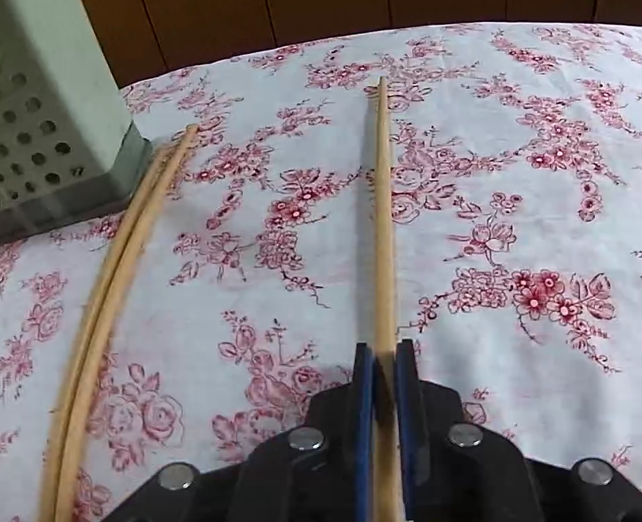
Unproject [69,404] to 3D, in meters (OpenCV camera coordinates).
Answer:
(-0.100, 0.055, 0.135)

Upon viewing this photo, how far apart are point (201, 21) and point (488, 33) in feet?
3.767

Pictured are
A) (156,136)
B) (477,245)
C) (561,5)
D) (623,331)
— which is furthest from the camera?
(561,5)

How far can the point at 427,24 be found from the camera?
1.188 metres

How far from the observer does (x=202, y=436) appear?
124 millimetres

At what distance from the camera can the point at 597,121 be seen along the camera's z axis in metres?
0.181

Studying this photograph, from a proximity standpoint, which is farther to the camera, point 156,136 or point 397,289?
point 156,136

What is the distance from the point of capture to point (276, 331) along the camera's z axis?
0.469ft

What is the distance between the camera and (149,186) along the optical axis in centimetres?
20.2

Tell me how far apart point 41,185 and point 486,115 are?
237mm

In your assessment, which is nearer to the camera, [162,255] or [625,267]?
[625,267]

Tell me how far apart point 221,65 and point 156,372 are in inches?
8.89

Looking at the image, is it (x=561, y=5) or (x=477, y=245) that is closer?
(x=477, y=245)

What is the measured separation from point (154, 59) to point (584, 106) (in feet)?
4.431

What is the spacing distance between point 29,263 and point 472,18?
142.7 cm

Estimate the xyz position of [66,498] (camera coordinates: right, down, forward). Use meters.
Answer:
(-0.095, 0.083, 0.112)

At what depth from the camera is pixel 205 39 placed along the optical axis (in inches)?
46.00

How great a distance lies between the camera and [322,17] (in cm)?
115.5

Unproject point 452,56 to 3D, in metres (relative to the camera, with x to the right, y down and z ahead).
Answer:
(0.082, -0.133, 0.240)

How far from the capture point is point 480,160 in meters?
0.176

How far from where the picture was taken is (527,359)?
0.118m

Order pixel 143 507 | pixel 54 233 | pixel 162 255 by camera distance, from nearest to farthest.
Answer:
pixel 143 507 < pixel 162 255 < pixel 54 233

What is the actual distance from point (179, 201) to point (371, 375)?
0.443 ft
